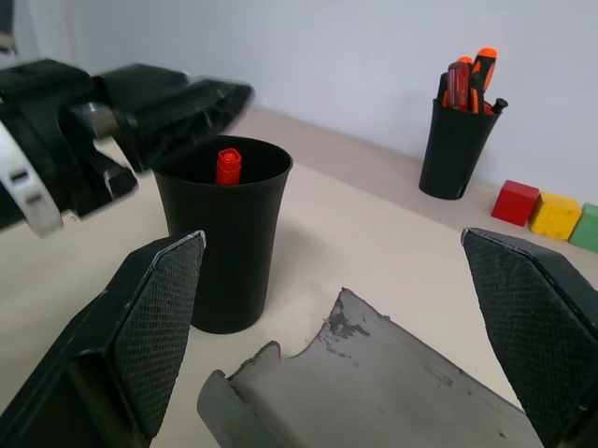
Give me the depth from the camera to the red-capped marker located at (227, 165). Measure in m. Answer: Approximately 0.162 m.
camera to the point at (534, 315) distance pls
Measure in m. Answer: Approximately 0.071 m.
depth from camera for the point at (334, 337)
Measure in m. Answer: Approximately 0.247 m.
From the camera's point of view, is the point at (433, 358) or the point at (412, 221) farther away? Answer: The point at (412, 221).
